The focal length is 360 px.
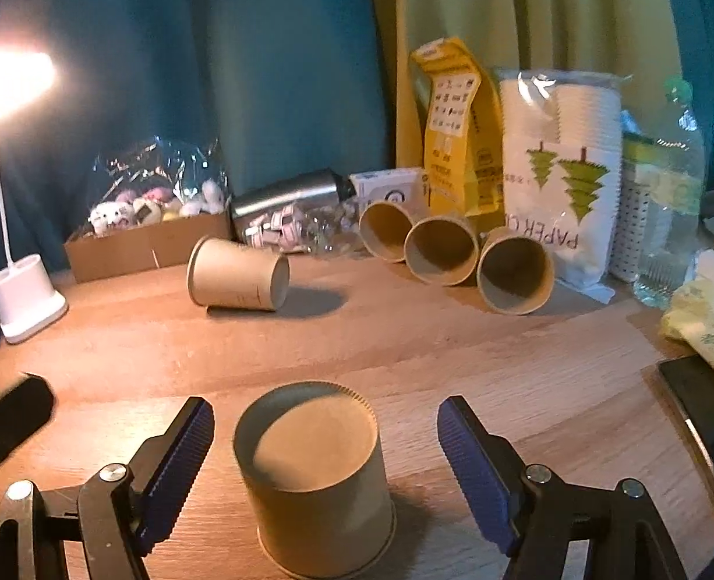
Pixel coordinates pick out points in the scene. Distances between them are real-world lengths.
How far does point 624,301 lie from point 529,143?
191mm

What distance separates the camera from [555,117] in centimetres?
29.1

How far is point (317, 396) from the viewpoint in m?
0.134

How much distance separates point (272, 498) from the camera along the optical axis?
0.099 meters

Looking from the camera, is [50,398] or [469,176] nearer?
[50,398]

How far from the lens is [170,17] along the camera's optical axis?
14.61 inches

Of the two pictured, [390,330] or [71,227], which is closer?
[390,330]

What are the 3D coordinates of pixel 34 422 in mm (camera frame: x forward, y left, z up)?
(72, 99, -41)

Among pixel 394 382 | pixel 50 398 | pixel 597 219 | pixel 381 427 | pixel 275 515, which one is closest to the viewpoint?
pixel 50 398

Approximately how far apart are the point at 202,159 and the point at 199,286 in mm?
273

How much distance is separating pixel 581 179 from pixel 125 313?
49.7 cm

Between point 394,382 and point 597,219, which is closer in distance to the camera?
point 394,382

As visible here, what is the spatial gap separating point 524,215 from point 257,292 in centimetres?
28.8

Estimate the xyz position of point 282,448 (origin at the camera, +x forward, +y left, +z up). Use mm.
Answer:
(113, 25, -55)

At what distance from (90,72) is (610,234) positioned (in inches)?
27.69

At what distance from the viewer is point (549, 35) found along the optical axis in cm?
43.6

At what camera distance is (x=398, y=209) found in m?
0.395

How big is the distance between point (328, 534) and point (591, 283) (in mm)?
352

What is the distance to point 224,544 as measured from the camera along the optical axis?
0.138 metres

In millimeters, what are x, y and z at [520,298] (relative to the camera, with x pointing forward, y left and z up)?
(318, -156, -7)

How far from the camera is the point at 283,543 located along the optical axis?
0.367 ft

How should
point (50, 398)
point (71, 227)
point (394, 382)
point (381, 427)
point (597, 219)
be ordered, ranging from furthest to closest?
point (71, 227)
point (597, 219)
point (394, 382)
point (381, 427)
point (50, 398)

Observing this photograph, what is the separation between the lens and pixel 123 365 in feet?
0.860
